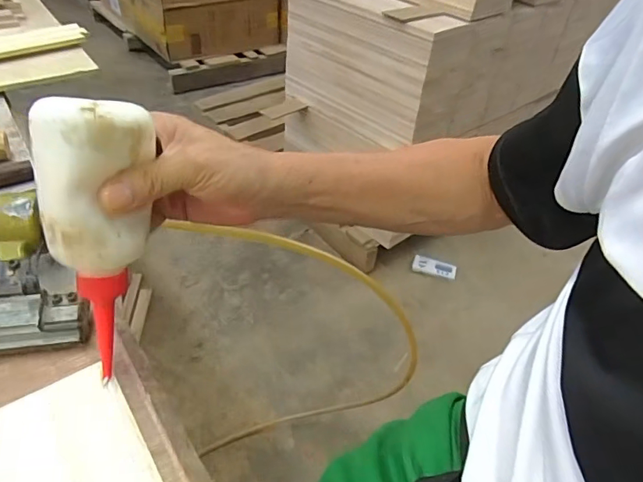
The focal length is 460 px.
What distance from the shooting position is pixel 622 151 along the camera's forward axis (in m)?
0.21

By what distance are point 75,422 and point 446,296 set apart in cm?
112.9

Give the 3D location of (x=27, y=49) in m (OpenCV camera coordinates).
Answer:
(-0.424, -0.276, 0.667)

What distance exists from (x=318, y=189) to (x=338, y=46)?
0.92 meters

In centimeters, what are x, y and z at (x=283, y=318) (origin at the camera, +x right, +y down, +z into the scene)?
(-10.1, 20.6, 122.7)

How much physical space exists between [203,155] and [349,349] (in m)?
0.96

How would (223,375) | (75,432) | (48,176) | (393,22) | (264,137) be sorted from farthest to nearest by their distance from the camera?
1. (264,137)
2. (223,375)
3. (393,22)
4. (75,432)
5. (48,176)

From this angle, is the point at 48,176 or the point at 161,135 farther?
the point at 161,135

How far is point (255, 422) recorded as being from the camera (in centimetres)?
99.7

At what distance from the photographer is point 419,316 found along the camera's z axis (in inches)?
49.70

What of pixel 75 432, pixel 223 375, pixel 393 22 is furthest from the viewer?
pixel 223 375

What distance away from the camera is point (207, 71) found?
227.8 cm

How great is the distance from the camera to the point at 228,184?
0.29m

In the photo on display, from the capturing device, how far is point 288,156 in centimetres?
32.5

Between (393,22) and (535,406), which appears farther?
(393,22)

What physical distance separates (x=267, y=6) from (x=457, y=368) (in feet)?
6.49

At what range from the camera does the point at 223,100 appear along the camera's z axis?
1906 millimetres

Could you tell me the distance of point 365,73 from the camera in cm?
109.2

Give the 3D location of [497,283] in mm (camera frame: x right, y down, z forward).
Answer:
(504, 122, 1323)

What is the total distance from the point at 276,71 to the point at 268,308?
5.434 feet

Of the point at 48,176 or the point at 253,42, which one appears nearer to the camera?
the point at 48,176

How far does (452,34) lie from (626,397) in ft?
3.07

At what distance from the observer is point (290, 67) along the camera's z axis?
1299 millimetres
